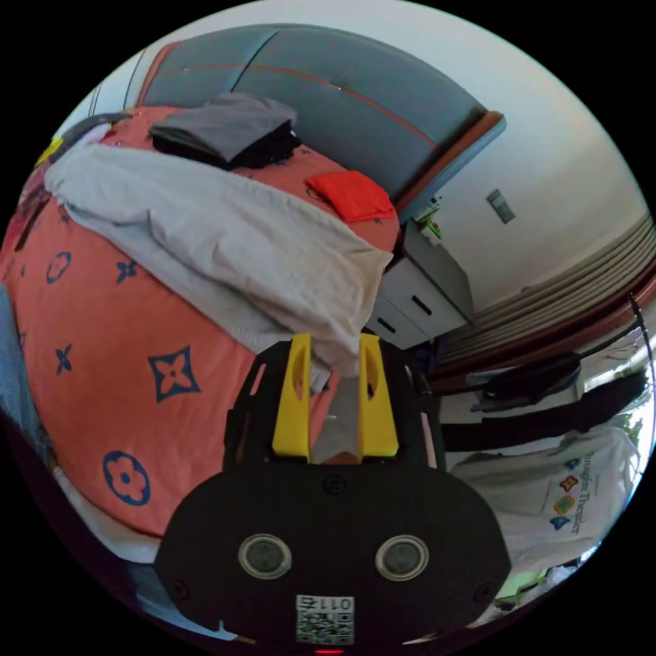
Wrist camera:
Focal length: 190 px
<question>What is the depth value of the spot at (478, 253) in cm?</question>
<answer>79.9 centimetres</answer>
<question>Is the spot at (192, 405) or the spot at (244, 433) the nearer one?</question>
<answer>the spot at (244, 433)</answer>
<question>For the log: distance between the spot at (230, 339) and the spot at (396, 284) in cm?</question>
<answer>69.3 centimetres</answer>
<question>Compared to the spot at (268, 214), how much farther from the lens is the spot at (396, 284) in cm?</question>
<answer>44.1 centimetres</answer>
